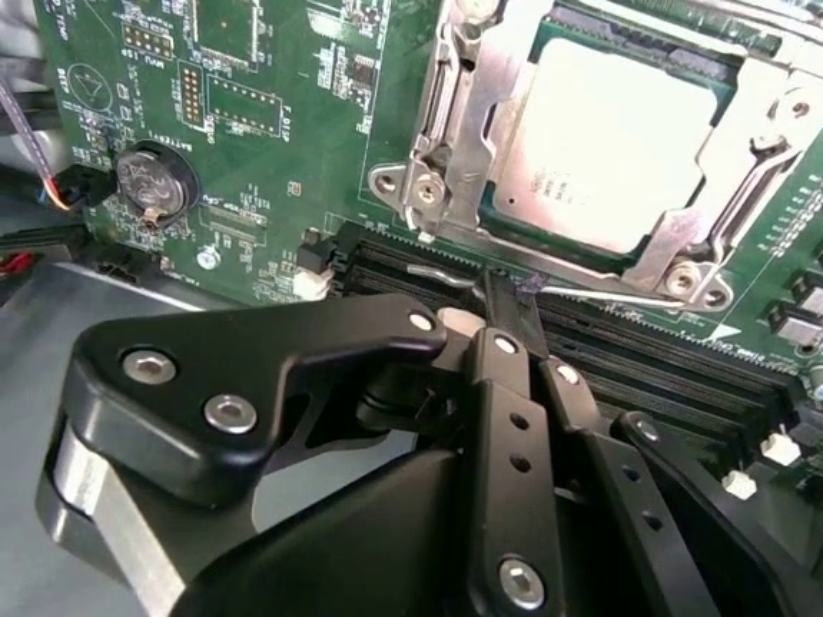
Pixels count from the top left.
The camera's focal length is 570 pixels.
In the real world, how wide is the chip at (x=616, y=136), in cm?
4.3 centimetres
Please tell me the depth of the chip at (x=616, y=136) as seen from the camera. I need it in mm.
124 millimetres
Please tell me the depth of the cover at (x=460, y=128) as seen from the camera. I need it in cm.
13.1 centimetres
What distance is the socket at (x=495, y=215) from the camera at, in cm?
14.7 centimetres
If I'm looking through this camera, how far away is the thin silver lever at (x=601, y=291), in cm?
16.0 centimetres
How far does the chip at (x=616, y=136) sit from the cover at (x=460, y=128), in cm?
3.5 centimetres
